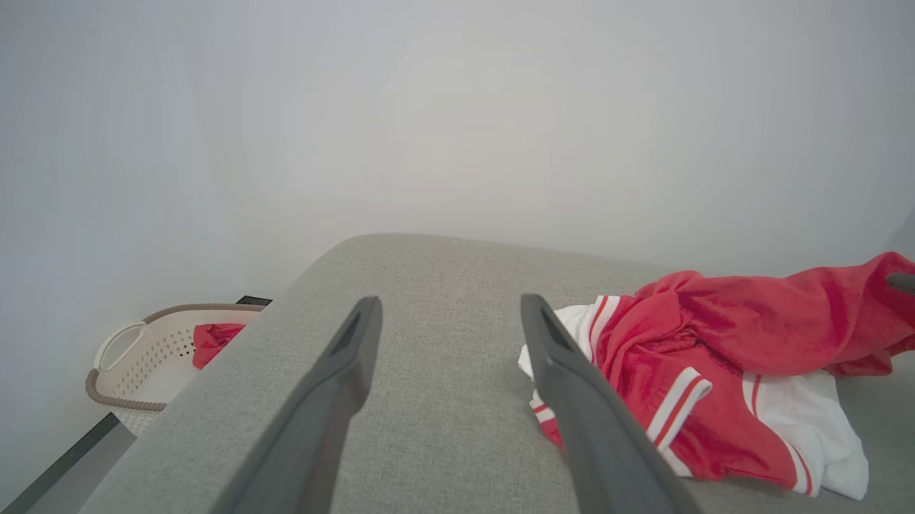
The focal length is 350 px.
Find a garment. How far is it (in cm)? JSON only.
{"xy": [715, 356], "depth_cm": 26.9}
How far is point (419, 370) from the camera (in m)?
0.290
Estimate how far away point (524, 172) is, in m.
0.647
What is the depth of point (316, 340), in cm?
32.6
